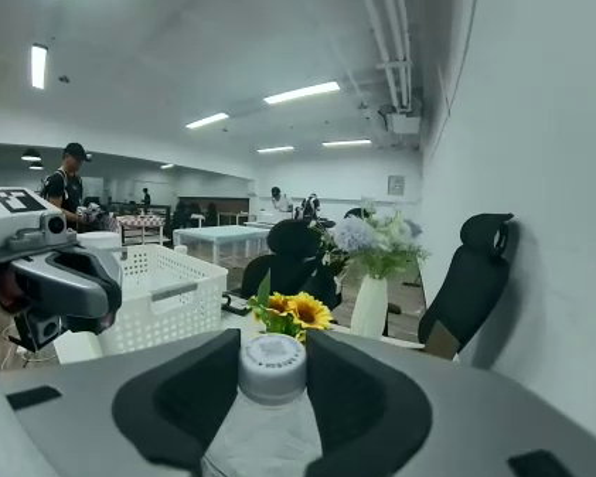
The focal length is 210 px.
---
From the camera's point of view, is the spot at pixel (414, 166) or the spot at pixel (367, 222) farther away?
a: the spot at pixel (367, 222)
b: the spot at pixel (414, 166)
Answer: b
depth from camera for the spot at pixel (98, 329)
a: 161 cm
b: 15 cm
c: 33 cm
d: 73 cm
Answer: b
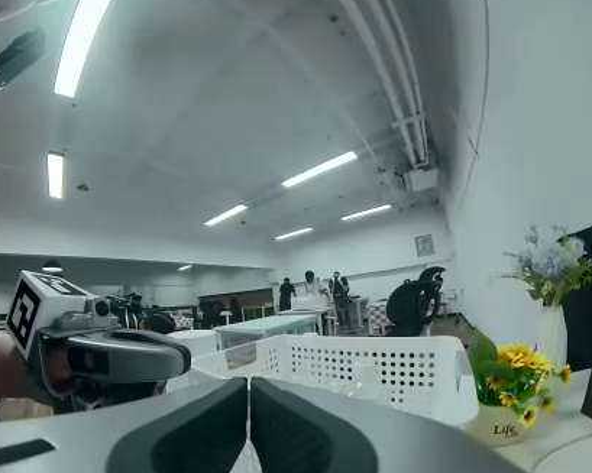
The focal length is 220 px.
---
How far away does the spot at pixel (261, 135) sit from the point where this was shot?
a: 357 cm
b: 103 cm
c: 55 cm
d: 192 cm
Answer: a
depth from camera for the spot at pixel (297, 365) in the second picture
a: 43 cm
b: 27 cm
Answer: a
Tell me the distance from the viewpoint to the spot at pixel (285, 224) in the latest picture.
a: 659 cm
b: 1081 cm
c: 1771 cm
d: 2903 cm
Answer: a
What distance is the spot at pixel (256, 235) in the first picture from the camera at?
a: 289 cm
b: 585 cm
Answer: a
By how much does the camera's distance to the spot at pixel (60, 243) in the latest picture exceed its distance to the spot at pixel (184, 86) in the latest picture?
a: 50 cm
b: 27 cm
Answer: a
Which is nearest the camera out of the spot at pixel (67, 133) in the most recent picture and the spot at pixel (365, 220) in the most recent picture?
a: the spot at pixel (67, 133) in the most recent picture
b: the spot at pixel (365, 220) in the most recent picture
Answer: a
